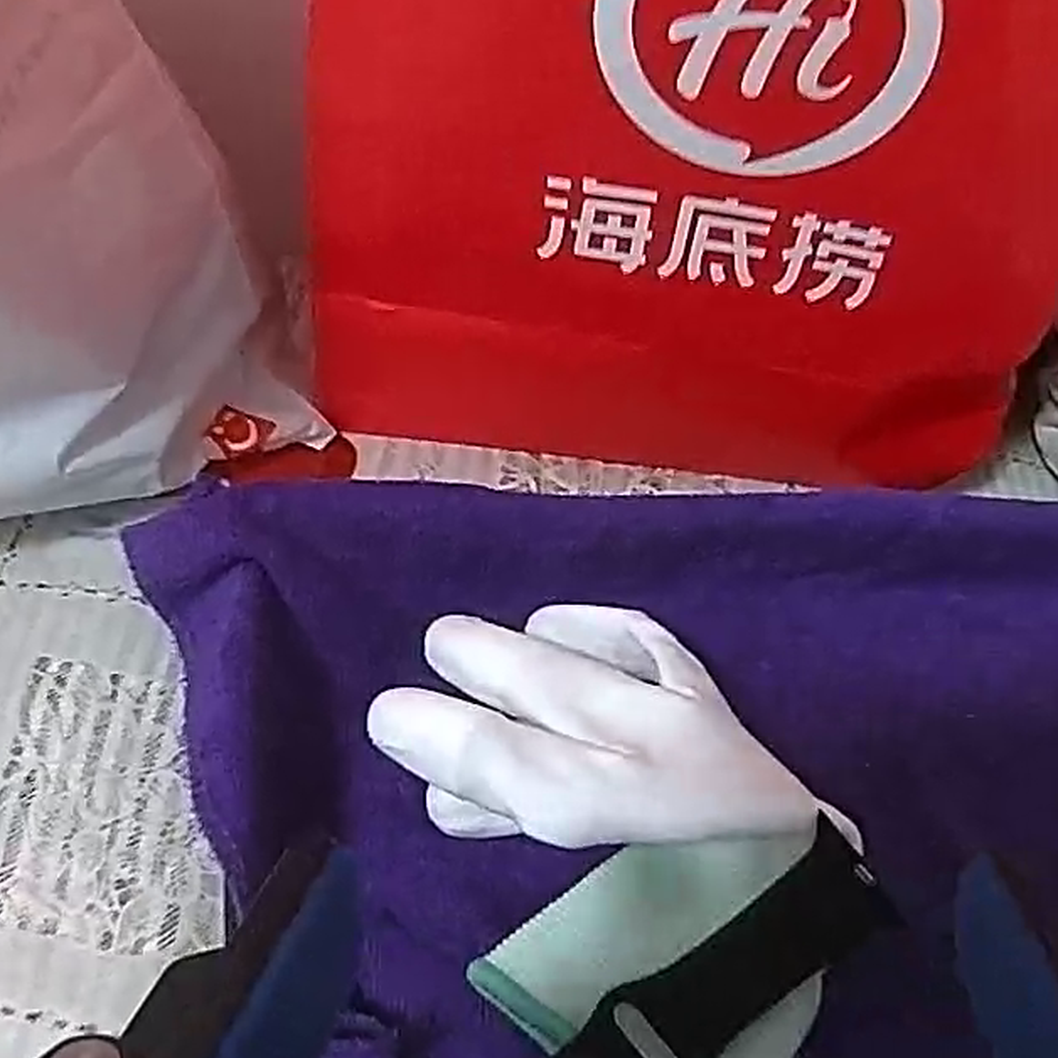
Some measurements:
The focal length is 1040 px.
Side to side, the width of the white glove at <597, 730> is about 8 cm.
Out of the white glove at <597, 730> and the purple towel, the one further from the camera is the purple towel.
